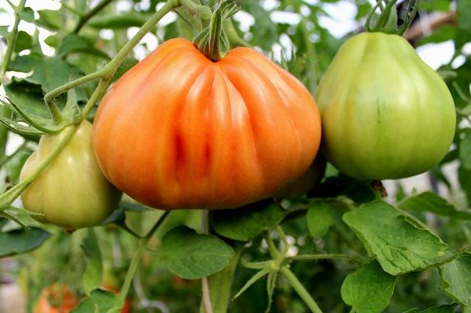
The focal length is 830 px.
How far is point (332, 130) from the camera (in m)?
0.42
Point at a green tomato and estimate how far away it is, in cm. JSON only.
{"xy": [383, 109], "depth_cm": 40.2}
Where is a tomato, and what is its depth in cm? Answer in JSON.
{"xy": [204, 129], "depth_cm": 37.1}
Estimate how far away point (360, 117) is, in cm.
40.6
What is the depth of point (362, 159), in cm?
41.2
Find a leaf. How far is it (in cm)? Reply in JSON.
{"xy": [396, 239], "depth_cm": 39.3}
